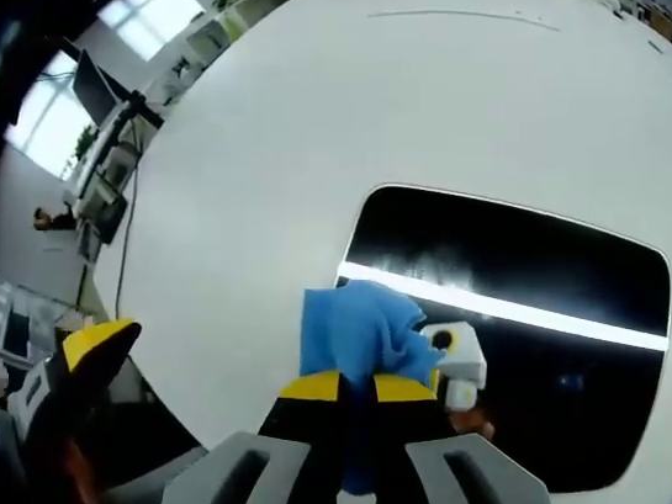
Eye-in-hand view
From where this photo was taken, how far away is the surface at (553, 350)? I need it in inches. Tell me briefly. About 3.6 inches.
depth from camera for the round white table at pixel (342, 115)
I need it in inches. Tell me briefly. Estimated at 8.3 inches.
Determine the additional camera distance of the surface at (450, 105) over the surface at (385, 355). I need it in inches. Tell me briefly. Roughly 2.6 inches farther from the camera.
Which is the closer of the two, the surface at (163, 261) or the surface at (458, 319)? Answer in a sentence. The nearer one is the surface at (458, 319).
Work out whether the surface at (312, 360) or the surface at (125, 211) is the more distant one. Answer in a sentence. I think the surface at (125, 211).
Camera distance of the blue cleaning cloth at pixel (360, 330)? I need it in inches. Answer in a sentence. It's 4.3 inches away.
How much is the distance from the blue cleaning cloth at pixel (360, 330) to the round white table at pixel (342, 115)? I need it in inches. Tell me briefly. approx 7.4 inches
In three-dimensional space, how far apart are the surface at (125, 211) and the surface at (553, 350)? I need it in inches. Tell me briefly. 23.7 inches
